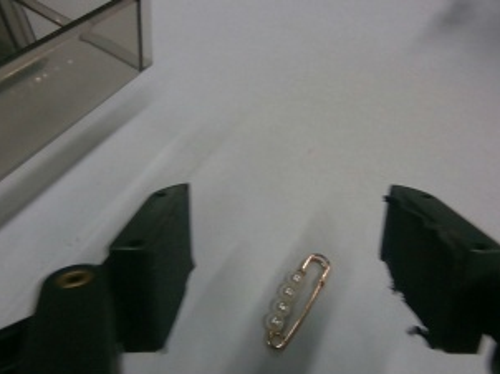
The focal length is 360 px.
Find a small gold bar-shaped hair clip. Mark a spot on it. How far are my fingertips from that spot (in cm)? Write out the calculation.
Where the fingertips would meet: at (285, 222), depth: about 11.4 cm
Small gold bar-shaped hair clip: at (282, 326), depth: about 11.9 cm
Forward = object depth - fingertip depth = 11.9 - 11.4 = 0.5 cm
Right of the fingertips: about -0.1 cm
Down from the fingertips: about 3.5 cm
Straight-line distance = sqrt(forward^2 + right^2 + down^2) = sqrt(0.5^2 + (-0.1)^2 + 3.5^2) = 3.5 cm
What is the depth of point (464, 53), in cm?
24.1
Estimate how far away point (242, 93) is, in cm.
18.3
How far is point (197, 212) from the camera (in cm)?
14.0
